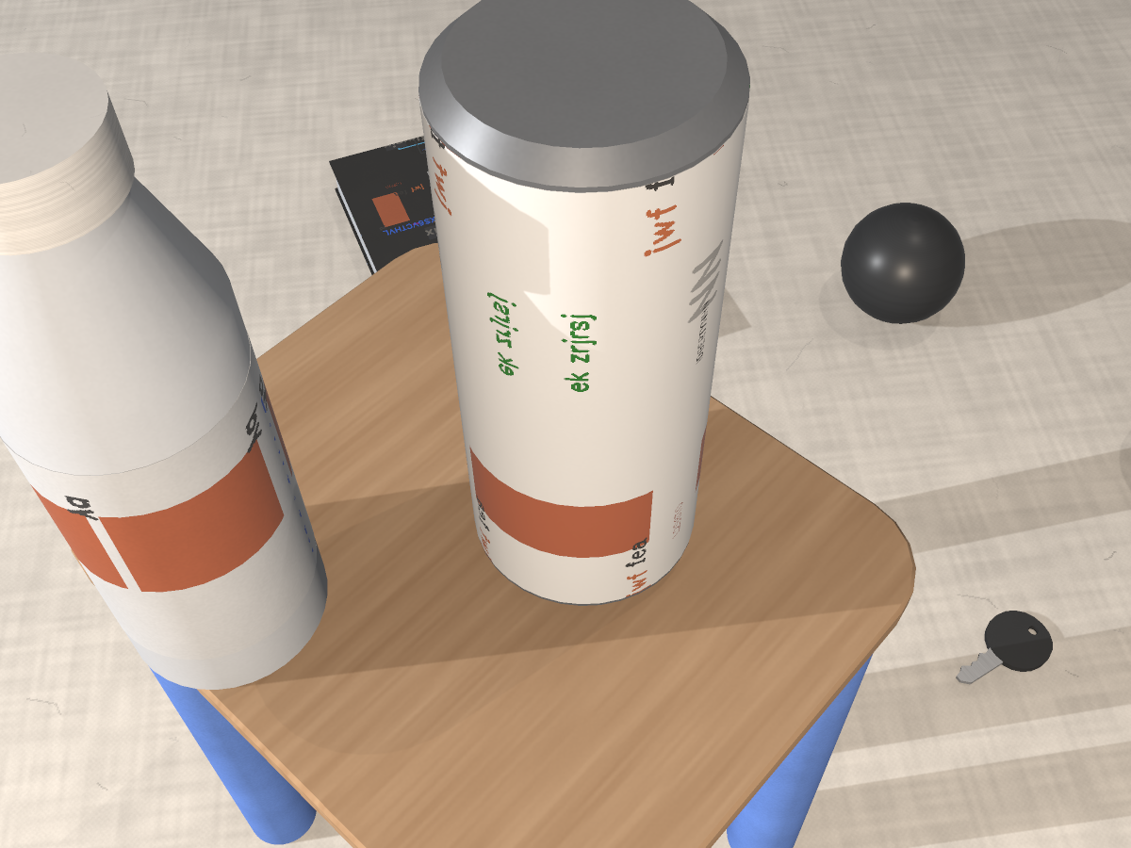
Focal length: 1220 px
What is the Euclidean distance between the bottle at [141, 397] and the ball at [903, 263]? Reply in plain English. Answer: My estimate is 435 millimeters.
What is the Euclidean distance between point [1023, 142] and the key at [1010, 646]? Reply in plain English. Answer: My estimate is 324 millimeters.
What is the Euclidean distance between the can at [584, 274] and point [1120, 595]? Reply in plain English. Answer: My estimate is 404 millimeters.
